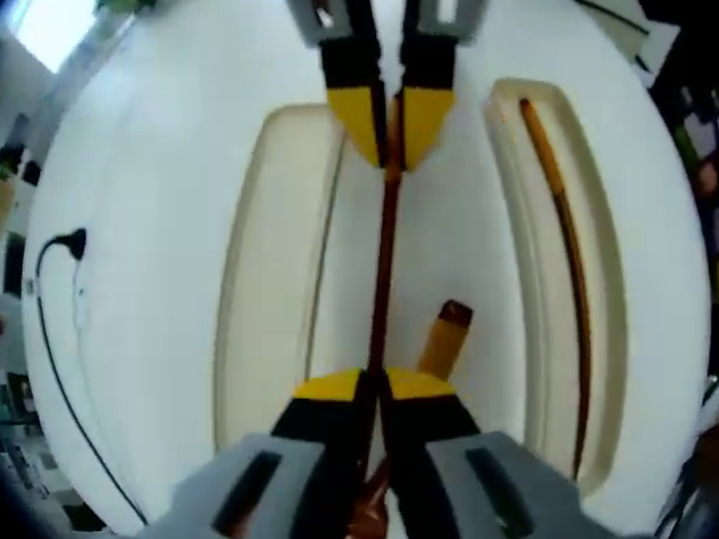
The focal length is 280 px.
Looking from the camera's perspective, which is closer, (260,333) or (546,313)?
(546,313)

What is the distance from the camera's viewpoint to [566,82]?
123mm

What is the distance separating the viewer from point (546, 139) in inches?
4.53

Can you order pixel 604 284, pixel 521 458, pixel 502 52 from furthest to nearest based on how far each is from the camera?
pixel 502 52 → pixel 604 284 → pixel 521 458

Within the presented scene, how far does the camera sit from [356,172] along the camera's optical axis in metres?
0.138

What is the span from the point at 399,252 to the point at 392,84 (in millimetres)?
107

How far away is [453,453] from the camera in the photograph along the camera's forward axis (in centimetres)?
5.2

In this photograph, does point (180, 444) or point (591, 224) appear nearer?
point (591, 224)

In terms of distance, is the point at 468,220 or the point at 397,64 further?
the point at 397,64

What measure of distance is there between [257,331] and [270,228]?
55 mm

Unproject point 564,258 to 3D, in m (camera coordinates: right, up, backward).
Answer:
(0.103, 0.003, -0.112)

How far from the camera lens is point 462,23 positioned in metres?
0.065

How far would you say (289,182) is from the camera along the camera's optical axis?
0.144 m

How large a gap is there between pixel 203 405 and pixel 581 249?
0.232 m

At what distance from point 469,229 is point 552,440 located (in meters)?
0.124

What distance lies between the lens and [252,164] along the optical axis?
15.0cm

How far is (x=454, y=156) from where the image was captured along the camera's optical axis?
130 mm

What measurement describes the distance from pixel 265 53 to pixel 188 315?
209mm

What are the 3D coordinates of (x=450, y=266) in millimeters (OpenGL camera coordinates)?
(42, 1, -124)

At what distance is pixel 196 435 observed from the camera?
0.134 metres

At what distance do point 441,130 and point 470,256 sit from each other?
0.234 ft

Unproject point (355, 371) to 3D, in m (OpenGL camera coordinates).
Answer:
(-0.002, -0.042, -0.108)

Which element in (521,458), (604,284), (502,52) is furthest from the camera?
(502,52)
